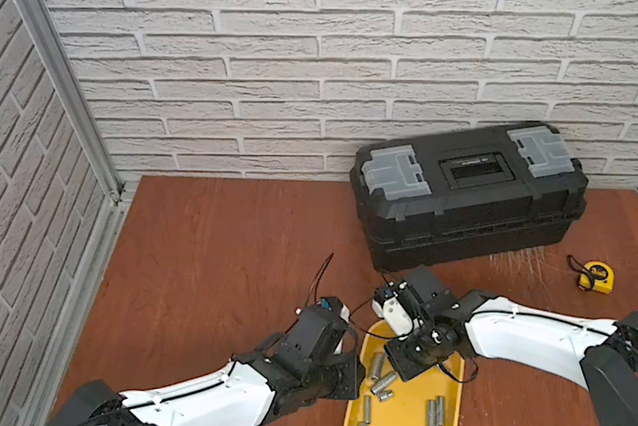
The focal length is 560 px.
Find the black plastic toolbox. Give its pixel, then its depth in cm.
(434, 202), 97.4 cm
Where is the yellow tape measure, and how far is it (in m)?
(595, 276), 1.060 m
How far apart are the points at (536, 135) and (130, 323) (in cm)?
83.6
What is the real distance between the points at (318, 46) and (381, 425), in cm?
66.6
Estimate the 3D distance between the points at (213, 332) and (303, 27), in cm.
56.1
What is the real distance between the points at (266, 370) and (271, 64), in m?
0.619
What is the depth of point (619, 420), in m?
0.515
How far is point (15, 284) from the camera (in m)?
0.916
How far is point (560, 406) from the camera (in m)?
0.923
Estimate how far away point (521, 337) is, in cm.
61.6
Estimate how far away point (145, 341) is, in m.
1.003
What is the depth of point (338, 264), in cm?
110.8
